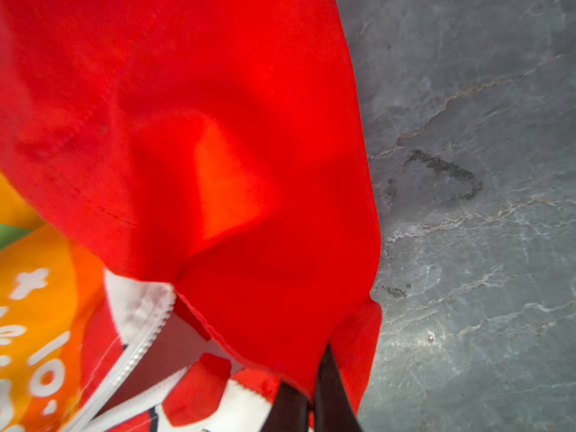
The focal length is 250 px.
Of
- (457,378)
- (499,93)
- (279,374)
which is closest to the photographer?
(279,374)

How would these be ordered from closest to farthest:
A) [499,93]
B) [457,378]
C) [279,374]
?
[279,374] → [499,93] → [457,378]

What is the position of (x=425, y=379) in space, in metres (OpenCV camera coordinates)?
(0.084, 0.093, 0.147)

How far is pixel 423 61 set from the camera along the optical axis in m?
0.123

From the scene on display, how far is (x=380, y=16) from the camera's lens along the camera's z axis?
0.412 ft

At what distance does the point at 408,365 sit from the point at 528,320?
69mm

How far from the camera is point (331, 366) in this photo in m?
0.075

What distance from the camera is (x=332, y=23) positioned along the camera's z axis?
0.128 meters

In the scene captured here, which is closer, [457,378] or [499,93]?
[499,93]

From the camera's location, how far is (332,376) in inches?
2.80

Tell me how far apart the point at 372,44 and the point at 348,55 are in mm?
14

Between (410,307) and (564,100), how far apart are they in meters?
0.126

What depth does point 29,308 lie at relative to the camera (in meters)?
0.142

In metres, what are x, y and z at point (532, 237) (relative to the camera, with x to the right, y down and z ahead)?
(0.128, 0.011, 0.120)

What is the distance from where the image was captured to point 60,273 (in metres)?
0.143

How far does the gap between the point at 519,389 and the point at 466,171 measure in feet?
0.395

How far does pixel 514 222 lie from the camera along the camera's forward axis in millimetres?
121

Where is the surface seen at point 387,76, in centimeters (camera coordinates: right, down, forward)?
(5.4, -7.1, 12.9)

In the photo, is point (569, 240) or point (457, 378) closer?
point (569, 240)

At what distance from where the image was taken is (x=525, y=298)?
125 mm

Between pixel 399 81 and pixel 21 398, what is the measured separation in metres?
0.252

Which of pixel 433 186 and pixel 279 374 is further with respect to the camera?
pixel 433 186
